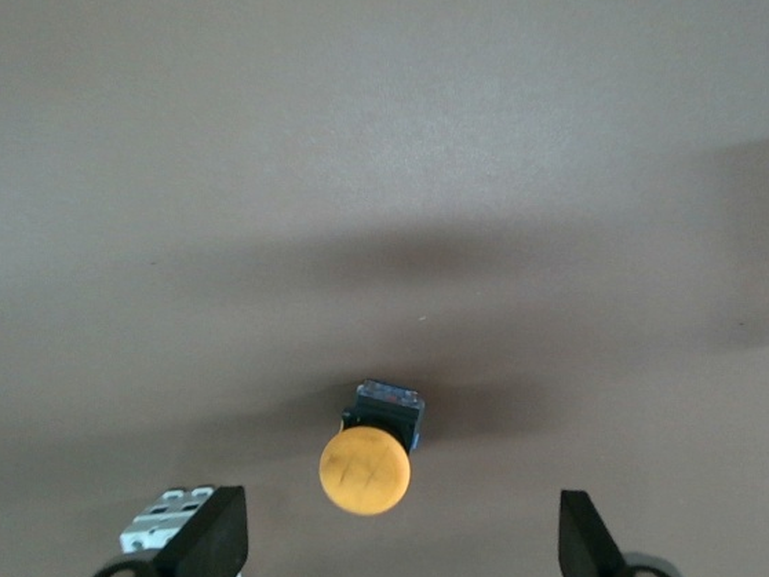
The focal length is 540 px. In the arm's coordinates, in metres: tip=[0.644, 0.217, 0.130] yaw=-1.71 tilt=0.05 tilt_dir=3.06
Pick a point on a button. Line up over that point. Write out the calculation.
Button: at (365, 470)
Where the gripper would land: (420, 376)
Error right in the image ≈ -0.021 m
Error up in the image ≈ -0.017 m
Image right, in the arm's axes = (cos(yaw), sin(yaw)) = (cos(-1.71), sin(-1.71)) = (-0.139, -0.990)
Image up, in the arm's axes = (-sin(yaw), cos(yaw)) = (0.990, -0.139)
Move = error right × image right + error up × image up = -0.021 × (-0.139, -0.990) + (-0.017) × (0.990, -0.139) = (-0.014, 0.023) m
New position = tip + move = (0.644, 0.217) + (-0.014, 0.023) = (0.630, 0.240) m
Length of the move = √((-0.014)² + 0.023²) = 0.027 m
Lined up already (within 0.02 m)? 0.027 ≥ 0.02, so no
